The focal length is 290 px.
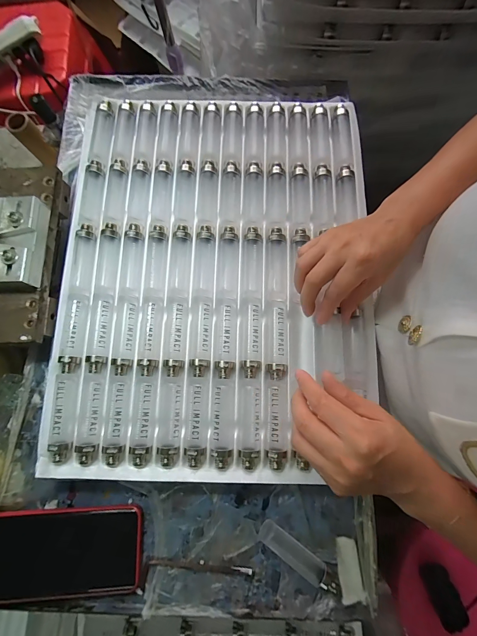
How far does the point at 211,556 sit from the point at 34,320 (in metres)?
0.299

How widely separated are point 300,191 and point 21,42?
30.43 inches

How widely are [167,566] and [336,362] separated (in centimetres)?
26.9

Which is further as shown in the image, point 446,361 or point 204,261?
point 204,261

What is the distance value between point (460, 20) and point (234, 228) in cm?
45.0

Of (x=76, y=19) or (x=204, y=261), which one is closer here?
(x=204, y=261)

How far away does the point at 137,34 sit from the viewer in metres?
0.858

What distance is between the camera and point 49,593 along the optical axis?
281mm

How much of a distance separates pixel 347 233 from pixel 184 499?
0.317 m

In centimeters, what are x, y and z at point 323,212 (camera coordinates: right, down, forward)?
(10.1, -12.6, 34.6)

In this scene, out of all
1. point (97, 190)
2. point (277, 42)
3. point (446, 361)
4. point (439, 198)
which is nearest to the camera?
point (446, 361)

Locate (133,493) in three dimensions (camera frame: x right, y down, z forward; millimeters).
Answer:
(-113, 188, 313)

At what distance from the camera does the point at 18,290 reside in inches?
11.75

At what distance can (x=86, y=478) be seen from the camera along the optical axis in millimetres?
282

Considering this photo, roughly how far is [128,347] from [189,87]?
0.365 m

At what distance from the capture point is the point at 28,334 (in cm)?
28.9

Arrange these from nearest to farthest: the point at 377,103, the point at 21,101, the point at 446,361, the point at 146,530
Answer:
1. the point at 446,361
2. the point at 146,530
3. the point at 377,103
4. the point at 21,101

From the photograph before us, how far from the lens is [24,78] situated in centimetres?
67.2

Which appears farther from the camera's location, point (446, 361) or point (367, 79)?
point (367, 79)

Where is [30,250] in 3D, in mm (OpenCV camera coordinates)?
(-205, -67, 287)

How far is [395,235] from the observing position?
0.861 ft

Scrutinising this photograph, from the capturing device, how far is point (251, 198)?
0.347m

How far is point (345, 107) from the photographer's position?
357 millimetres
